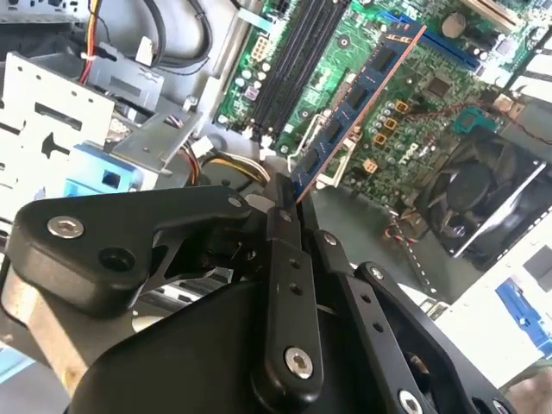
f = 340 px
Could you check which is nearer to the camera, the motherboard at column 414, row 96 or the ram at column 359, row 109? Use a full sentence.
Comparing the motherboard at column 414, row 96 and the ram at column 359, row 109, the smaller distance from the camera belongs to the ram.
Estimate depth: the surface at column 148, row 122. Use a full sentence.
In this image, the depth of the surface at column 148, row 122 is roughly 28.5 centimetres.
Depth reading at the surface at column 481, row 141? Use a full sentence.
The surface at column 481, row 141 appears at a camera distance of 28.8 centimetres.
